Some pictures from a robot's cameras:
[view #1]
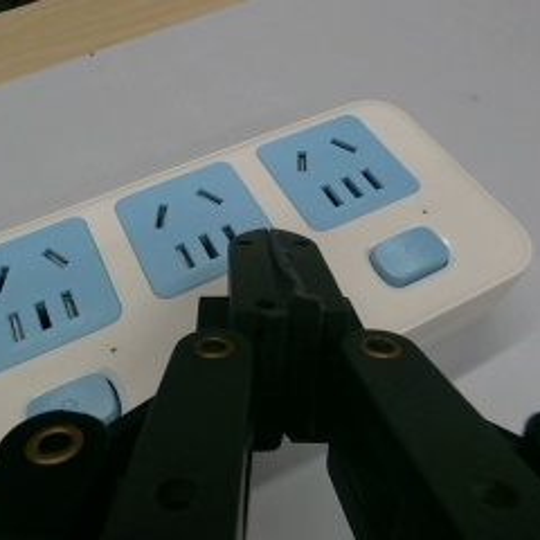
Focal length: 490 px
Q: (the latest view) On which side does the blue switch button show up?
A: Right
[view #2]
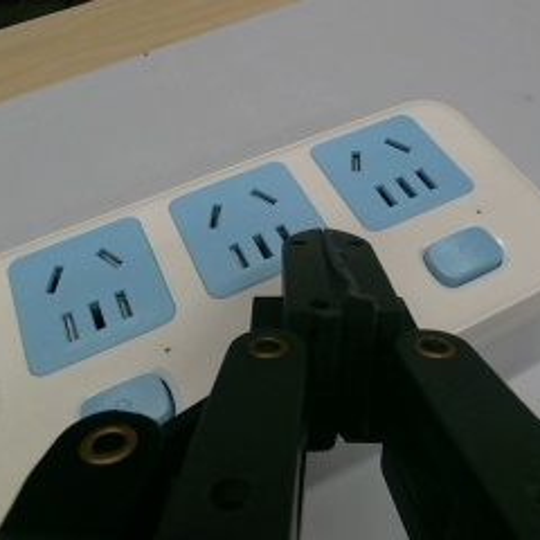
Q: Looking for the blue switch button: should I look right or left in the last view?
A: Right
